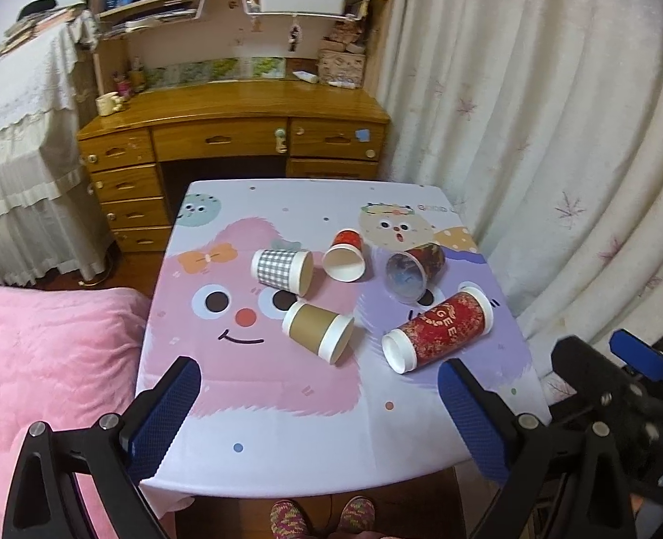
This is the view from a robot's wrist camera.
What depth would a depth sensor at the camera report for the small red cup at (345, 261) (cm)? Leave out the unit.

57.9

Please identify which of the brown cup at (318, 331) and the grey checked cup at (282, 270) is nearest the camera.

brown cup

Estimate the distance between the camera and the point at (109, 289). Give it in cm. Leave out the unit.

65.1

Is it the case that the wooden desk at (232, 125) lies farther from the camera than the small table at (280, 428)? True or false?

True.

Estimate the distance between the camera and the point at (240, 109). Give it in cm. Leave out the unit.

109.7

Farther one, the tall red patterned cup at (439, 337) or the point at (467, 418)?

tall red patterned cup at (439, 337)

